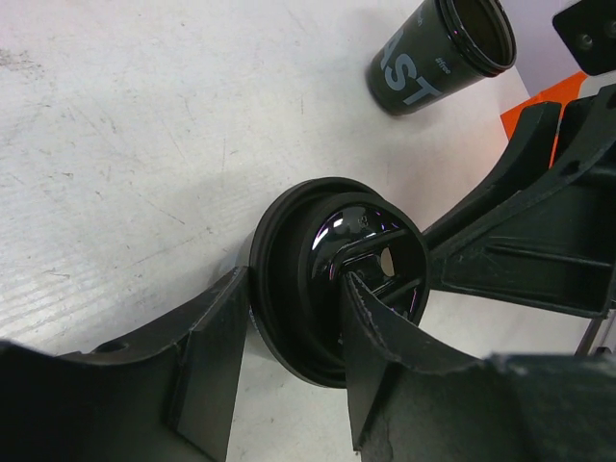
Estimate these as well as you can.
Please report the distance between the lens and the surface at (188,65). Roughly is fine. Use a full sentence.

The surface at (188,65) sits 25 cm from the camera.

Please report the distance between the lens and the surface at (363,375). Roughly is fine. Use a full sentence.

The surface at (363,375) sits 8 cm from the camera.

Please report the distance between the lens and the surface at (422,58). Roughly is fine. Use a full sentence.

The surface at (422,58) sits 30 cm from the camera.

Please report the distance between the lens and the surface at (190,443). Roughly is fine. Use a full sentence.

The surface at (190,443) sits 8 cm from the camera.

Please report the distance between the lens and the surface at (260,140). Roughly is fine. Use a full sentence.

The surface at (260,140) sits 27 cm from the camera.

